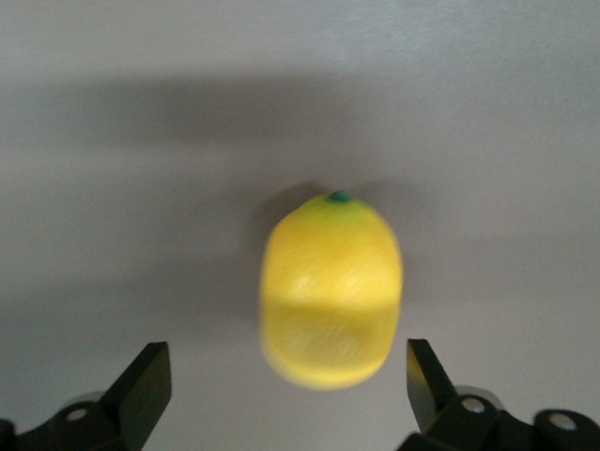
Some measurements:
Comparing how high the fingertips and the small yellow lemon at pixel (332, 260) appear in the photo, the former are lower.
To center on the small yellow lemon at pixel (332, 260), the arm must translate right.
